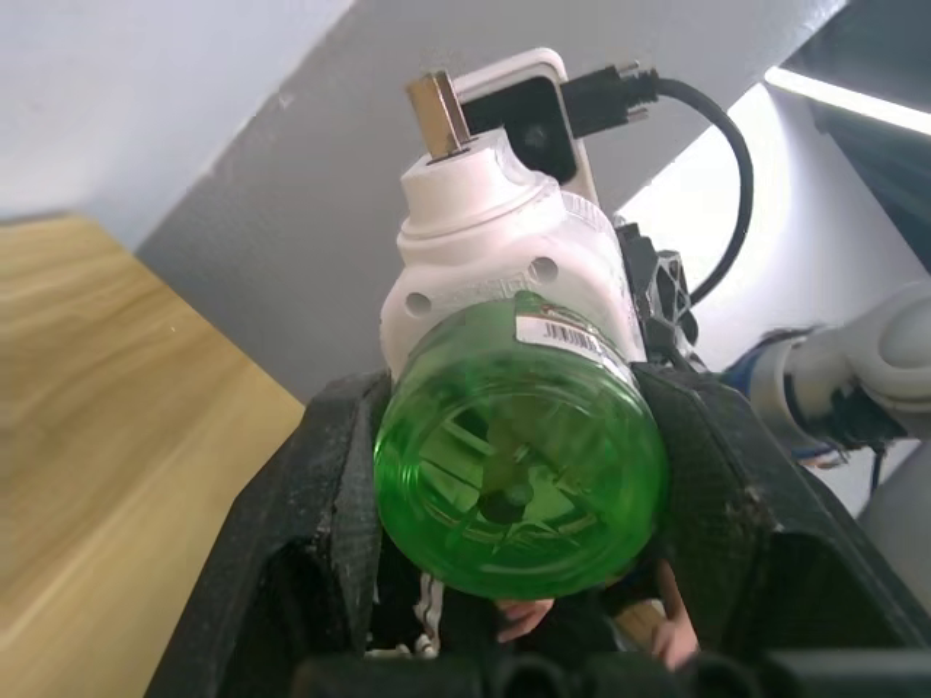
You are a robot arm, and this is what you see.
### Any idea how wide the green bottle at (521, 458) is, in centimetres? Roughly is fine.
4

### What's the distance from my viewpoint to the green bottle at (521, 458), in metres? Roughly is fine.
0.08

